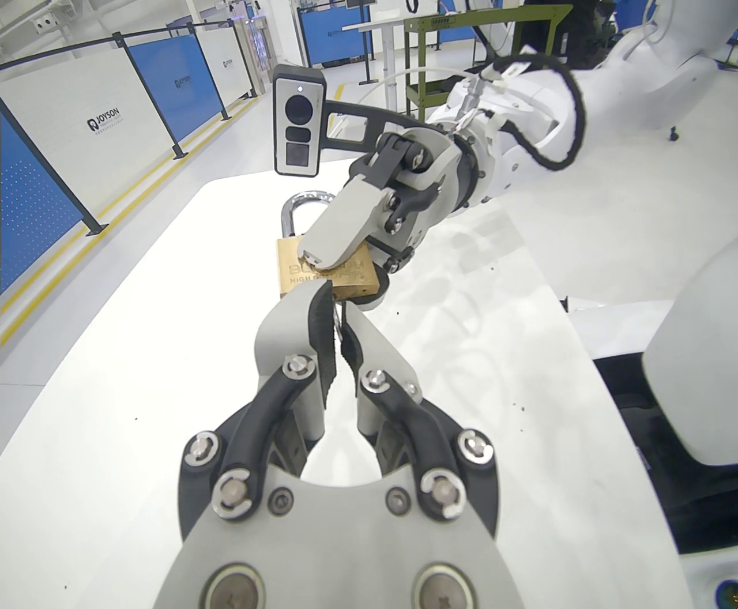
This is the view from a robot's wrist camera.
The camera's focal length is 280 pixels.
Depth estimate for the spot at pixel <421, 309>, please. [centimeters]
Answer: About 30.2 centimeters from the camera.
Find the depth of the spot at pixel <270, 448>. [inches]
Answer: Roughly 2.8 inches.
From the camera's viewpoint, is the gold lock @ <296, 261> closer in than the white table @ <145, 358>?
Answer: yes
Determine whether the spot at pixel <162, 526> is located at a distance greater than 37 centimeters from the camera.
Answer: no
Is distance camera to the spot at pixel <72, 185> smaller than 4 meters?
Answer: yes
